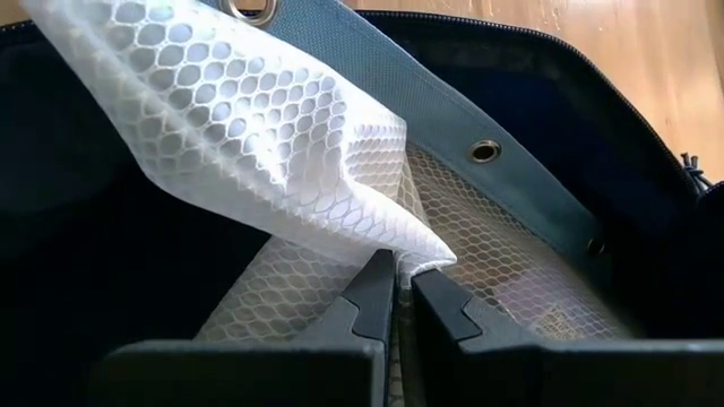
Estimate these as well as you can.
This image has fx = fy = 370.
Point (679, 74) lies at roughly 32 centimetres from the camera.
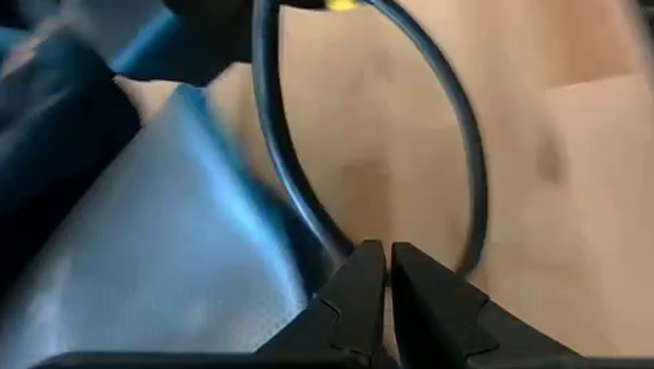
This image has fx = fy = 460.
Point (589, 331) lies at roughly 19 centimetres from the camera.
